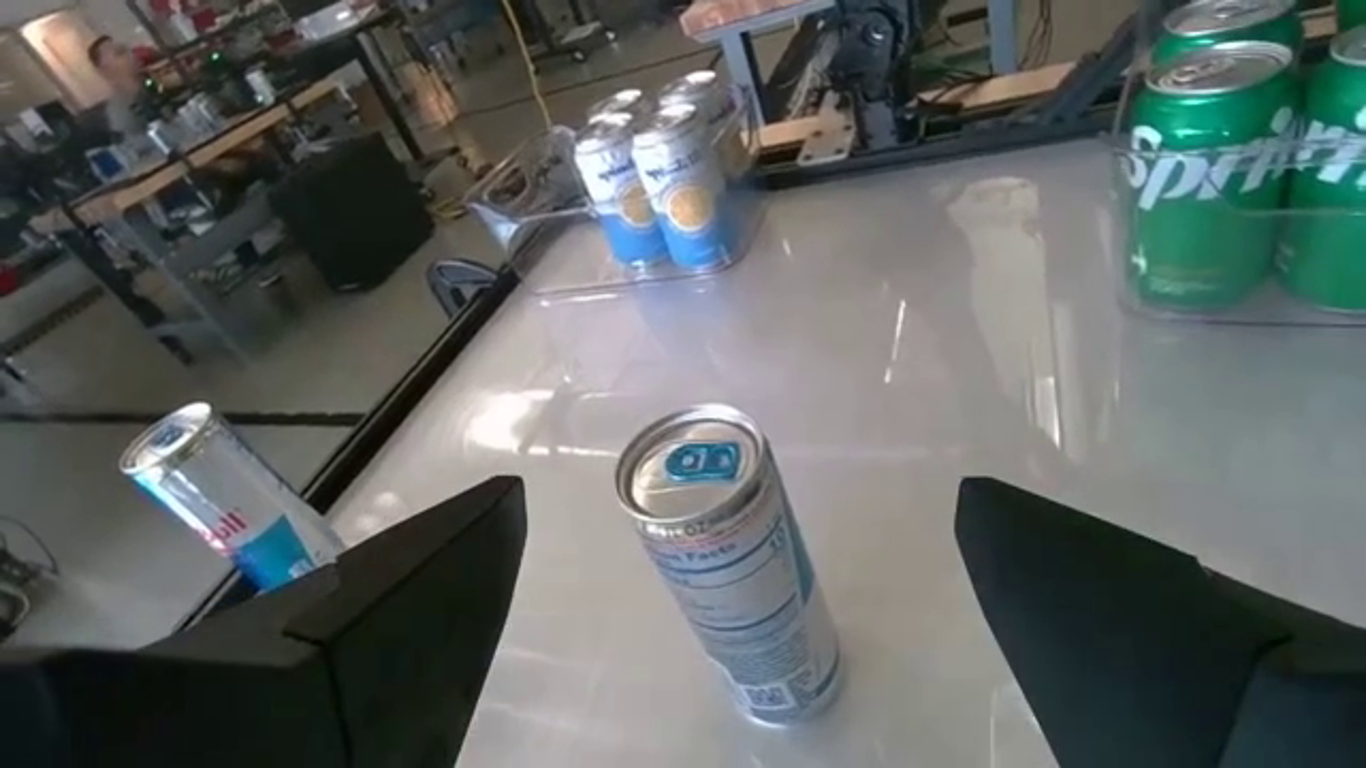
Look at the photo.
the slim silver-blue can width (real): 0.05 m
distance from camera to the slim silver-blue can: 0.22 m
